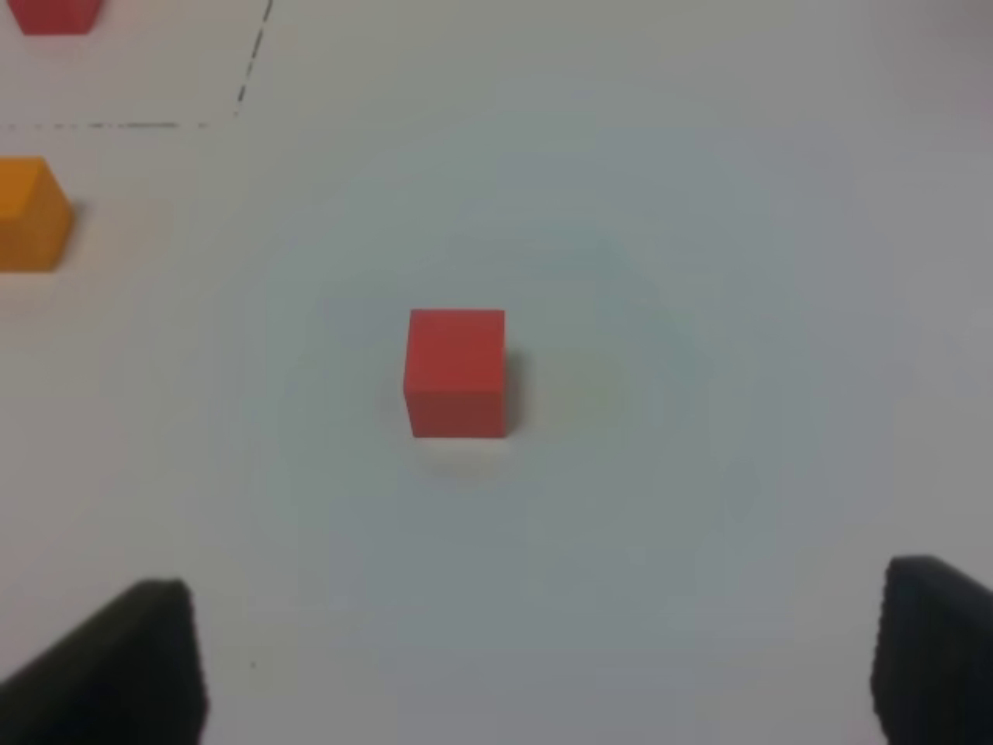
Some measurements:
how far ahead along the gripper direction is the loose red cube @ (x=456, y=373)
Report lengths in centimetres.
21.3 centimetres.
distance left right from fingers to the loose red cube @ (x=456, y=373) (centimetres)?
Left by 1.1 centimetres.
